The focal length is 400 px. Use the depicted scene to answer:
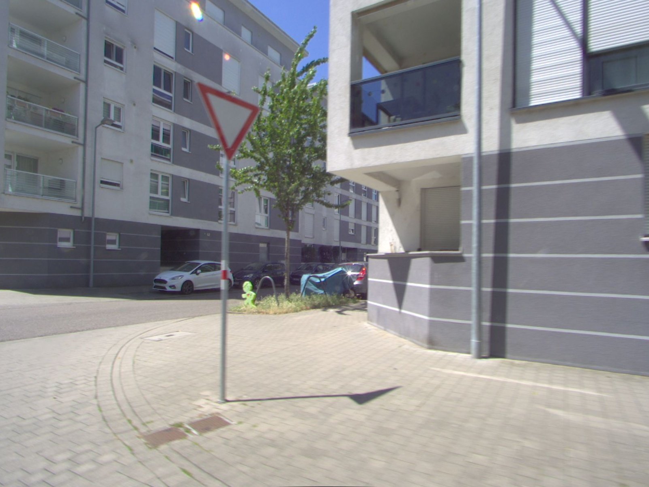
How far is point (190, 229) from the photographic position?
24555mm

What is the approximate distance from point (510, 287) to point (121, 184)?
63.5ft

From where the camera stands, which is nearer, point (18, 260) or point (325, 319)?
point (325, 319)

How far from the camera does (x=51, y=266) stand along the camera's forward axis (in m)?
17.1

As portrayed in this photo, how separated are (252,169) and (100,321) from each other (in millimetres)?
6263

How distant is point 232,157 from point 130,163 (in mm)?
18421

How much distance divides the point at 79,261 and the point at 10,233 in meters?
2.72

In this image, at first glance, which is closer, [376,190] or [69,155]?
[376,190]

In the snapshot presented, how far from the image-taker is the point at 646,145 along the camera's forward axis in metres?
5.20

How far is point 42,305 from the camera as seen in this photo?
12.0 meters

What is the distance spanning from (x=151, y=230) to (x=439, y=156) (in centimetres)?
1842

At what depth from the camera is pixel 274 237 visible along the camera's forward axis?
30.2m

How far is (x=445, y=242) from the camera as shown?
906 centimetres

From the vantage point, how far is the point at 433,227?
924 centimetres

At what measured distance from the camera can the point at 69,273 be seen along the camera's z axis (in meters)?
17.7

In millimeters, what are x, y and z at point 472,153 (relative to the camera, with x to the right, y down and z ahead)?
(2323, -1357, 6255)

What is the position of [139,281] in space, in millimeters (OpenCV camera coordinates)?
(-9566, 1908, 20603)

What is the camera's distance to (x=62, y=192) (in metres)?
17.5

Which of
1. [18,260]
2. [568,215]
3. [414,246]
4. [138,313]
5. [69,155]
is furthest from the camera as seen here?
[69,155]

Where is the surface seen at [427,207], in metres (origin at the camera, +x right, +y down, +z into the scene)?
(2.41, -0.80, 9.30)

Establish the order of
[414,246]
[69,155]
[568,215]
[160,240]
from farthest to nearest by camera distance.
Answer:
[160,240]
[69,155]
[414,246]
[568,215]

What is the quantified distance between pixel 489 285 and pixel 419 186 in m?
3.75

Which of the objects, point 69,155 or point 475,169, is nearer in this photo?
point 475,169
